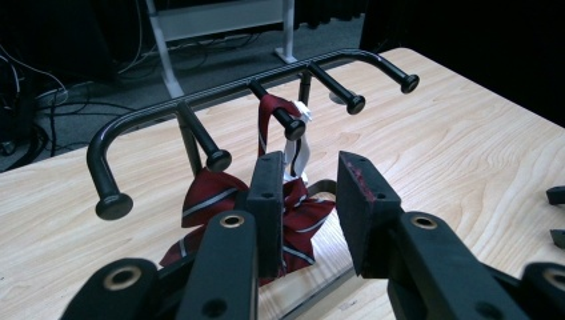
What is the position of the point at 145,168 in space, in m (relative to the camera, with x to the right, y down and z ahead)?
(-0.178, 0.011, 0.375)

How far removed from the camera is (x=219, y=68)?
174.4cm

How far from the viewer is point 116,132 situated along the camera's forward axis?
143 mm

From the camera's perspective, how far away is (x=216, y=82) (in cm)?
164.5

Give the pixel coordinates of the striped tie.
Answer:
(220, 200)

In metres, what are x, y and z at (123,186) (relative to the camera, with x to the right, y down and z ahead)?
(-0.197, 0.032, 0.355)

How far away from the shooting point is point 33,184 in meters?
0.35

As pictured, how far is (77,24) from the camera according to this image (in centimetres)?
121.6

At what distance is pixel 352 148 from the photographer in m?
0.41

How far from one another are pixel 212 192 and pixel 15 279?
9.15 inches

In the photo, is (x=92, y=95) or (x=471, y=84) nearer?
(x=471, y=84)

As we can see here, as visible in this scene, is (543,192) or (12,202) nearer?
(12,202)

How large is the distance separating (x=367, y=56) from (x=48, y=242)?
359 mm

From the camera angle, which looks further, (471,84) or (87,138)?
(87,138)

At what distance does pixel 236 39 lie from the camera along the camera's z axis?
6.593 feet

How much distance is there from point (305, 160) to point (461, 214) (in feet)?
0.77

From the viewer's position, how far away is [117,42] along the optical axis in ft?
5.30

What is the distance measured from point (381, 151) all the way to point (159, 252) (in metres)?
0.31
